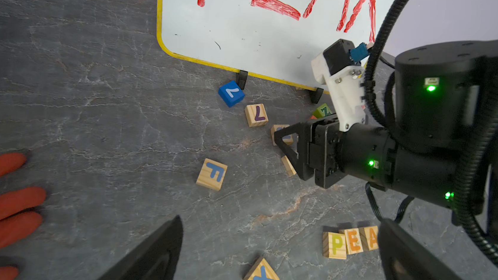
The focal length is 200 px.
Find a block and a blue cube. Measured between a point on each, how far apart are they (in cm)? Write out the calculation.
Block: at (213, 171), depth ~ 25.8 cm
Blue cube: at (231, 93), depth ~ 31.5 cm
Offset across the image ~ 10.1 cm
Depth offset = 31.5 - 25.8 = 5.7 cm
Total distance = sqrt(offset across the image**2 + depth offset**2) = sqrt(10.1**2 + 5.7**2) = 11.6 cm
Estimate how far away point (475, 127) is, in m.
0.115
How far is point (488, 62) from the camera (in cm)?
11.1
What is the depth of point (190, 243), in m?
0.230
